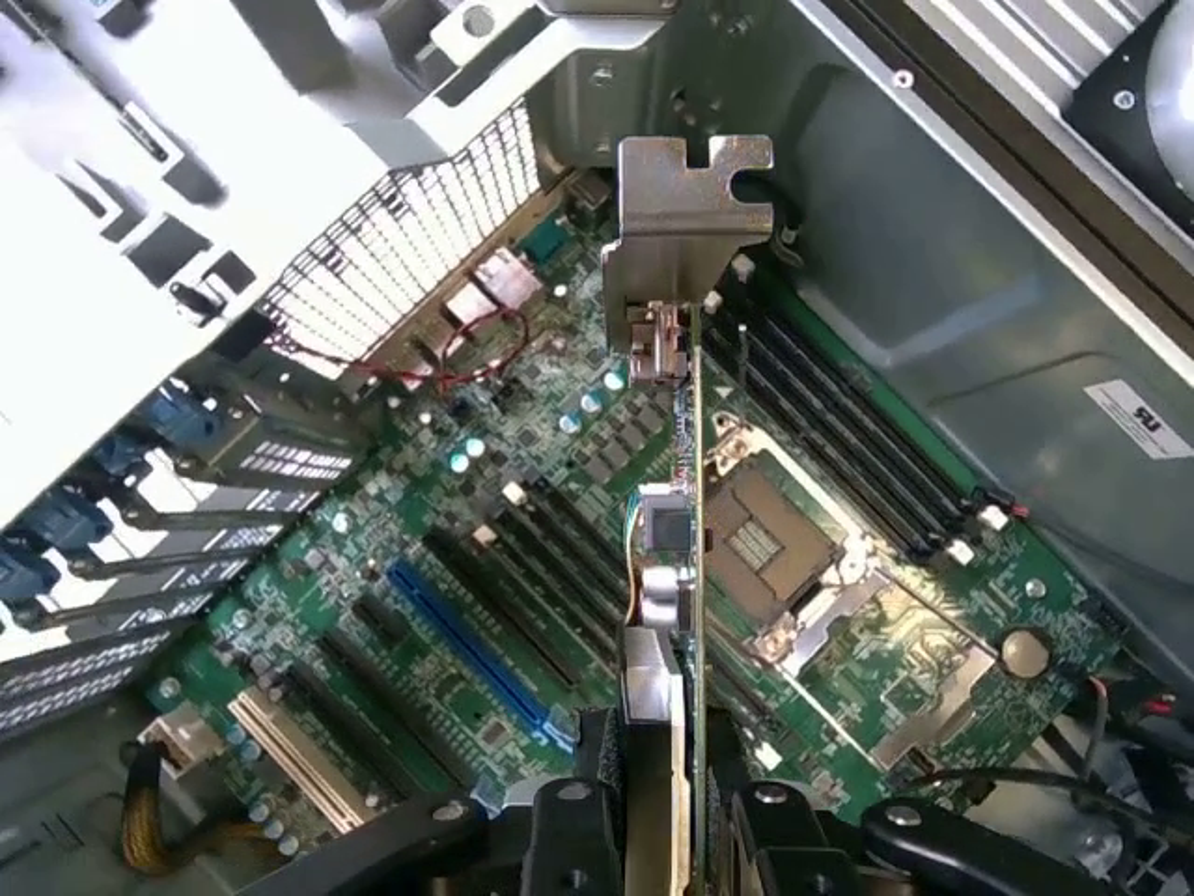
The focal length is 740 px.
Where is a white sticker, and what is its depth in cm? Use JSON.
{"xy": [1112, 396], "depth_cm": 21.0}
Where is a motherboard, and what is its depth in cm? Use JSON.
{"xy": [420, 643], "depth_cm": 31.4}
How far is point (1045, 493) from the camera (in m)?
0.285
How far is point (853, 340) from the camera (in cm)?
31.9
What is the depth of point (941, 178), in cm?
18.5
